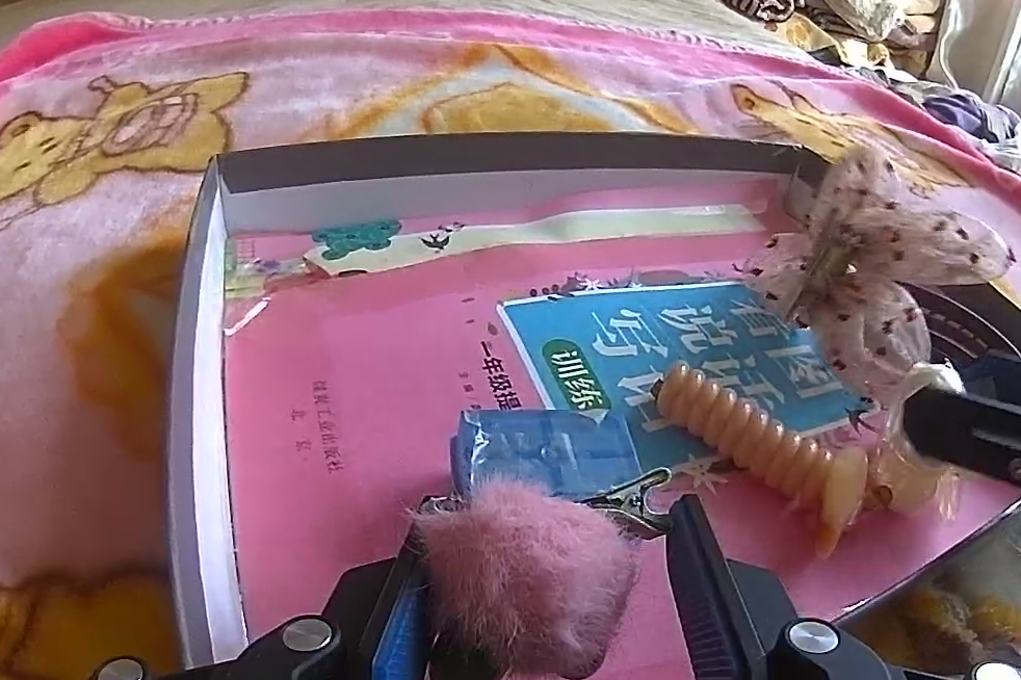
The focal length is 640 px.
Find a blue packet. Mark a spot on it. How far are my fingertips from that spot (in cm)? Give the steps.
Where the fingertips would meet: pixel (554, 527), depth ≈ 13.1 cm
Blue packet: pixel (538, 448), depth ≈ 14.6 cm
Forward = object depth − fingertip depth = 14.6 − 13.1 = 1.5 cm
Right of the fingertips ≈ -0.4 cm
Down from the fingertips ≈ -1.5 cm
Straight-line distance = √(forward² + right² + down²) = √(1.5² + (-0.4)² + (-1.5)²) = 2.2 cm
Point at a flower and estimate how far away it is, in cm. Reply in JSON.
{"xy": [870, 251], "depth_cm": 18.1}
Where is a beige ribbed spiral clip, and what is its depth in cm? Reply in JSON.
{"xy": [751, 443], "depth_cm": 17.5}
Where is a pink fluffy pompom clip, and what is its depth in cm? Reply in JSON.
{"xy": [532, 589], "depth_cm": 9.0}
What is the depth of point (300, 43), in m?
0.423
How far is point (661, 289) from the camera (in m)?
0.249
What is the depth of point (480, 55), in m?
0.460
